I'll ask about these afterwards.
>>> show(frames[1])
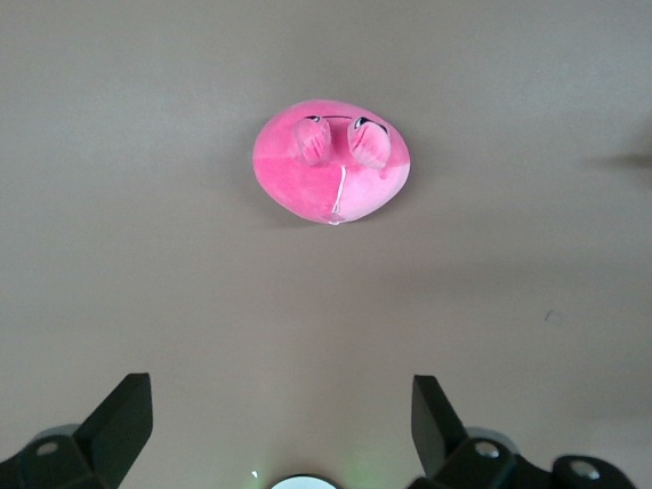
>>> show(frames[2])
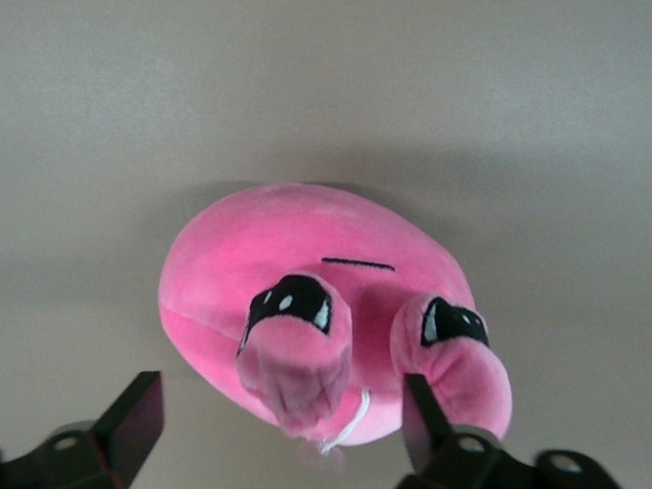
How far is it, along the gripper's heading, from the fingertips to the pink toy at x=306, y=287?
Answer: Around 0.023 m.
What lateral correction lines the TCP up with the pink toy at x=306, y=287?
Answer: Right by 0.009 m.
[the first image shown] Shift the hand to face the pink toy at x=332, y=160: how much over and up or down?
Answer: Right by 0.036 m / up by 0.115 m.
